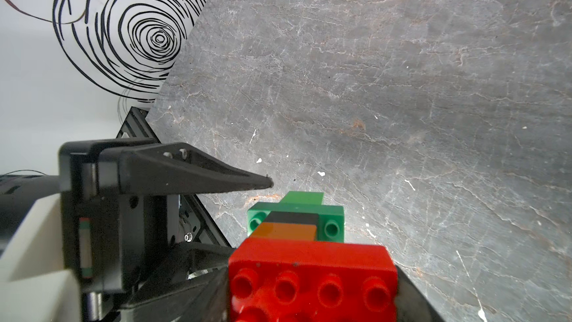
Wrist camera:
Say the depth of the red brick. A rough figure will do. Spell it out.
Answer: Seventy-two millimetres.
